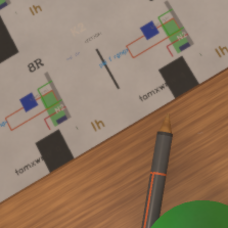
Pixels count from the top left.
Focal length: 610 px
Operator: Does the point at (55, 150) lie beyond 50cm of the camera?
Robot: yes
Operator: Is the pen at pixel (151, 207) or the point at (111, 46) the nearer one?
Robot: The pen at pixel (151, 207) is the nearer one.
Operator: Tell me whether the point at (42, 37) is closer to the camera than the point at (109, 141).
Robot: no
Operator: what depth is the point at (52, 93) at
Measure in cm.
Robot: Roughly 115.4cm.
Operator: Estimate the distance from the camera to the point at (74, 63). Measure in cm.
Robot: 115.5cm.
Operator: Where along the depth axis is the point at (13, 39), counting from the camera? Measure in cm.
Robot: Maybe 119.1cm.
